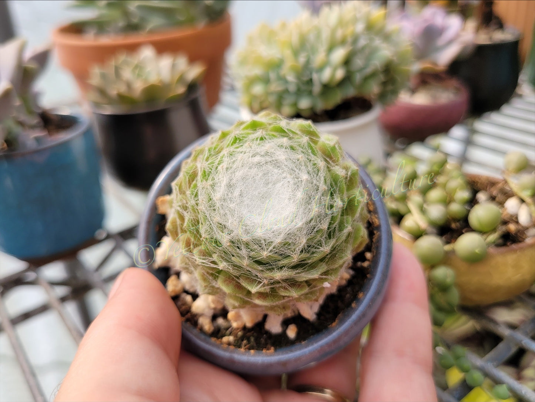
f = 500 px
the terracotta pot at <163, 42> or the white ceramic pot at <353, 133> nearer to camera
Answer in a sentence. The terracotta pot at <163, 42> and the white ceramic pot at <353, 133> differ in depth, and the closer of them is the white ceramic pot.
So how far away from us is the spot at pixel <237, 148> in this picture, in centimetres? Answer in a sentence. The distance from the camera to the spot at pixel <237, 148> is 22.2cm.
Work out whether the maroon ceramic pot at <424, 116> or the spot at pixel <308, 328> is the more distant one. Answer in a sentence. Between the maroon ceramic pot at <424, 116> and the spot at pixel <308, 328>, the more distant from the lens is the maroon ceramic pot at <424, 116>.
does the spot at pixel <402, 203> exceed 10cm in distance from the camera yes
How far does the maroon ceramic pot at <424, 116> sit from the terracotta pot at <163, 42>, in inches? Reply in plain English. Straight-line distance, the terracotta pot at <163, 42> to the maroon ceramic pot at <424, 116>: 8.8in.
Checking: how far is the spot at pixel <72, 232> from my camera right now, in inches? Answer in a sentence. From the viewpoint of this photo, the spot at pixel <72, 232> is 12.3in away.
